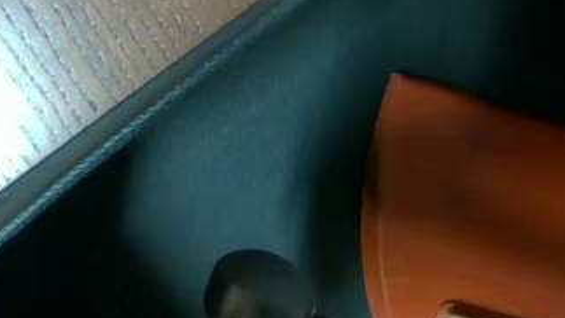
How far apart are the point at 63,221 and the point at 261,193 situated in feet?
0.181

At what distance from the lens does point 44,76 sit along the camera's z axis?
14.4 cm

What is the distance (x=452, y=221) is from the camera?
0.157 m

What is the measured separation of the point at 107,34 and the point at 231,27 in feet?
0.107

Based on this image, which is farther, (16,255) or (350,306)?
(350,306)

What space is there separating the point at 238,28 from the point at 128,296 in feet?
0.265

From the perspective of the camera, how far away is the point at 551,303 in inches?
6.44

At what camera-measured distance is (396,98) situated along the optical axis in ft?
0.495

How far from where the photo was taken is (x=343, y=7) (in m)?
0.148

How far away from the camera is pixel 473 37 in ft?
0.508

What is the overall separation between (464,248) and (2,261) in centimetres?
12.4

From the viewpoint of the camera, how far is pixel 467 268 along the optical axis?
0.522 ft

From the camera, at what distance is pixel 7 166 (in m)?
0.148

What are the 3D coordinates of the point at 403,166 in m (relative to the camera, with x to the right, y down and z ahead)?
(0.030, 0.002, 0.153)

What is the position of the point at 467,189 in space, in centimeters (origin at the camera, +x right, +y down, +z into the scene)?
(4.6, 0.8, 15.6)

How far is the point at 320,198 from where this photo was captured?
0.159m

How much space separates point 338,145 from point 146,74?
0.180 ft

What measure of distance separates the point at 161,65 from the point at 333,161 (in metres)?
0.053

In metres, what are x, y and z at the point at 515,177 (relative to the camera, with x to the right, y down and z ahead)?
(0.058, 0.005, 0.157)

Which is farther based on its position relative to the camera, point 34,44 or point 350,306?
point 350,306
